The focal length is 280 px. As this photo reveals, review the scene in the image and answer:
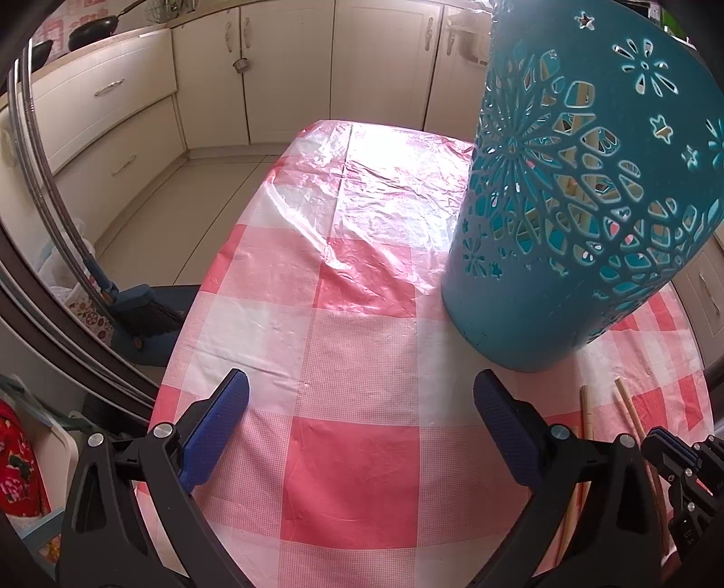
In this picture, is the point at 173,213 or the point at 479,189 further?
the point at 173,213

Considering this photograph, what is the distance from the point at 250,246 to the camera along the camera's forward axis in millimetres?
163

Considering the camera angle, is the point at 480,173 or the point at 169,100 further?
the point at 169,100

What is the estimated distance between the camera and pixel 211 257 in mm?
736

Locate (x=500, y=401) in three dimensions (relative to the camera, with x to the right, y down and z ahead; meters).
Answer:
(0.050, 0.038, 0.085)

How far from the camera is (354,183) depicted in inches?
8.56

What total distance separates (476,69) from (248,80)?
2.832 feet

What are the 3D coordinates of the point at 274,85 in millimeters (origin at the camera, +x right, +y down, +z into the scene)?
(-333, -812, 823)

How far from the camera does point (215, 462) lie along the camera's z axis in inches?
2.87

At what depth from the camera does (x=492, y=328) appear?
0.389 feet

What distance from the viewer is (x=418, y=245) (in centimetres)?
17.9

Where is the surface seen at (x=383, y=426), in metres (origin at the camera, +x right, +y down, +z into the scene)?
(0.010, 0.056, 0.109)

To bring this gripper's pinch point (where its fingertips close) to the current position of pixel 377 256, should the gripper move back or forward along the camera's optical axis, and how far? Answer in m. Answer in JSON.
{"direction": "forward", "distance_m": 0.039}

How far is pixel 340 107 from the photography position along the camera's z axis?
904mm

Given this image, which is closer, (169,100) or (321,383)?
(321,383)

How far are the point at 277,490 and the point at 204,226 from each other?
93.0cm

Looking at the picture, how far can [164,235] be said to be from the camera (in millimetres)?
782

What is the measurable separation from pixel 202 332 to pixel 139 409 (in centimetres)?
35.4

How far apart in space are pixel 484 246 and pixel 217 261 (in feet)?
0.481

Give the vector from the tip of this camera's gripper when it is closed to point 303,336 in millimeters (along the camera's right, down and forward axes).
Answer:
(-27, -14, 2)

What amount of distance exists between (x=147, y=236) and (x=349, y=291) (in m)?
1.003

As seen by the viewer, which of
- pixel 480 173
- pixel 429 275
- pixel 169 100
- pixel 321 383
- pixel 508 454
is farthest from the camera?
pixel 169 100

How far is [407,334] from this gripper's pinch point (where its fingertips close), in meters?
0.029

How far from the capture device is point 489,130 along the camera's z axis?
0.084m

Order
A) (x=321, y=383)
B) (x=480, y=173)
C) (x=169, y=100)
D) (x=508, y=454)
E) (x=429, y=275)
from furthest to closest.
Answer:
(x=169, y=100)
(x=429, y=275)
(x=321, y=383)
(x=480, y=173)
(x=508, y=454)

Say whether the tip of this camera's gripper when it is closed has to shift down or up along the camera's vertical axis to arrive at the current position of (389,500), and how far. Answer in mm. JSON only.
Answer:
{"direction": "down", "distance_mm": 48}

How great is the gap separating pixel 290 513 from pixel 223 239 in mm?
846
